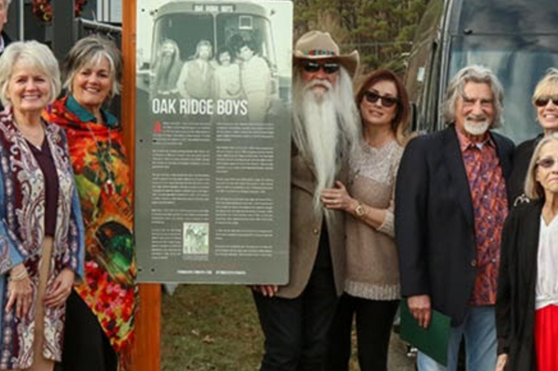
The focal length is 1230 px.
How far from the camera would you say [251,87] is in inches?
212

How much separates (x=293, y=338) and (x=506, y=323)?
989 millimetres

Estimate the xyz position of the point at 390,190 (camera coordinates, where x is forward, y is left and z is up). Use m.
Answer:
(5.42, -0.50, -0.02)

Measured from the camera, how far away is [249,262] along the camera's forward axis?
5.37 m

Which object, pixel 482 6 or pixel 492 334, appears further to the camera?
pixel 482 6

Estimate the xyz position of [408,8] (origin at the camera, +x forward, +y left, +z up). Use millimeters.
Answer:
(51932, -5489, 7505)

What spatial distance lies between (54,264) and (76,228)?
172 millimetres

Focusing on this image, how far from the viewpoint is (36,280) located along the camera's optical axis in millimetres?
4713

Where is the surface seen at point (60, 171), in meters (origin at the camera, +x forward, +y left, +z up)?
(4.78, 0.85, 0.06)

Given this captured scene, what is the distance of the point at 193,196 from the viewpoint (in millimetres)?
5437

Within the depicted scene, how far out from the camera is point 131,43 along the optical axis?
558 cm

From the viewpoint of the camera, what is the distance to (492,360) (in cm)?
528

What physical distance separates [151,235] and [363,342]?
1050 mm

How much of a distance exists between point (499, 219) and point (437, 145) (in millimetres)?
417

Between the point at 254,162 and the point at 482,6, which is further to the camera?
the point at 482,6

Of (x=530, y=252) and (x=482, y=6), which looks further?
(x=482, y=6)

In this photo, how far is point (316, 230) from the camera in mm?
5369

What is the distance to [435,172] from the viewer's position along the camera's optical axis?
5.22 meters

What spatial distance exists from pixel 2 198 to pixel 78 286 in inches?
26.0

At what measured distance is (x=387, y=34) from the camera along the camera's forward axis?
2024 inches

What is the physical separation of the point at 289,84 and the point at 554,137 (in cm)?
125
